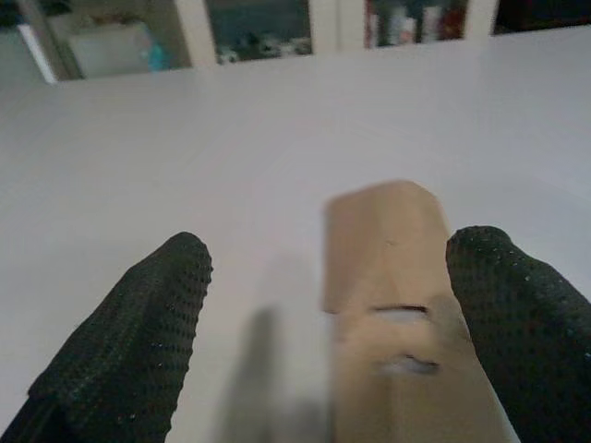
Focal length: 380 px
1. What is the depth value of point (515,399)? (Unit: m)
Its depth is about 0.071m.
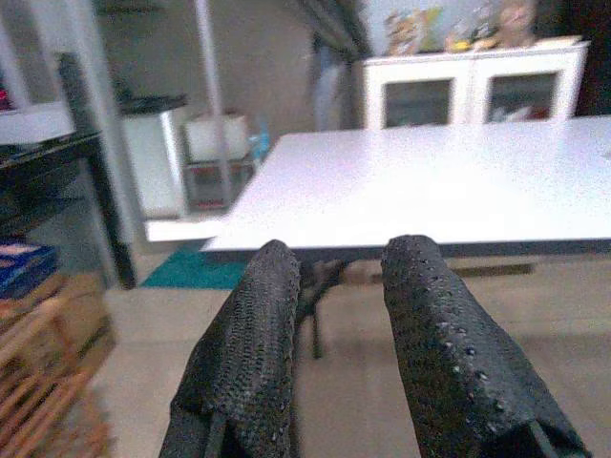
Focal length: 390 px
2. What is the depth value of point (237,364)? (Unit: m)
Its depth is about 0.061m.
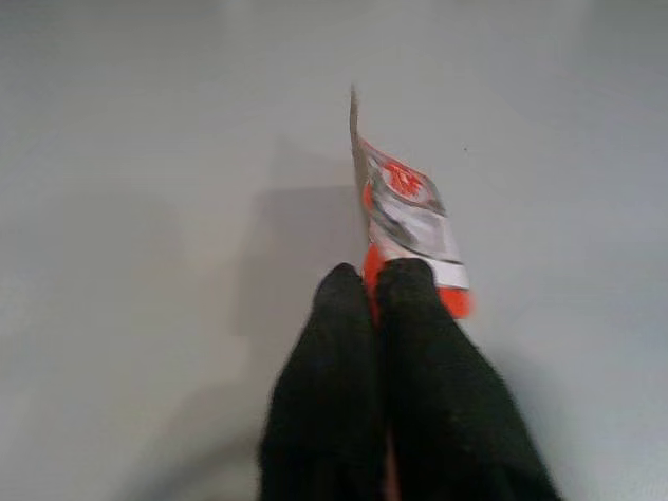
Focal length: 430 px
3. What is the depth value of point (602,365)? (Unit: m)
Its depth is about 0.133m.
